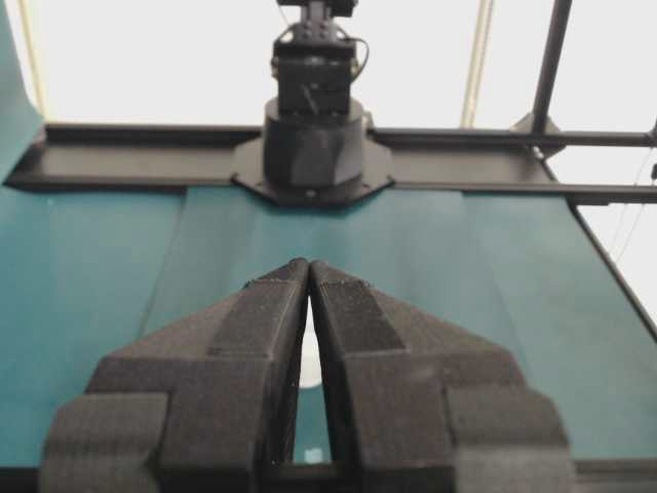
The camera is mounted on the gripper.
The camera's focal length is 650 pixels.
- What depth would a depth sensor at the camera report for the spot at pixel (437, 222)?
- Looks like 27.3 inches.
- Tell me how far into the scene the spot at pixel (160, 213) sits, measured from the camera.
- I'd say 28.2 inches.
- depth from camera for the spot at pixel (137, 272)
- 24.0 inches from the camera.
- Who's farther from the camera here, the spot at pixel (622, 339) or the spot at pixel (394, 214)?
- The spot at pixel (394, 214).
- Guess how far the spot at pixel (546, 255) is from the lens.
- Looks like 25.6 inches.
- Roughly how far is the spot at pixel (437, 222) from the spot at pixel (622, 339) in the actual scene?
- About 8.8 inches.
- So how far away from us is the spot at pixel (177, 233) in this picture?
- Somewhere near 26.2 inches.
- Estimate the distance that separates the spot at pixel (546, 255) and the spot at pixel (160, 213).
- It comes to 16.1 inches.
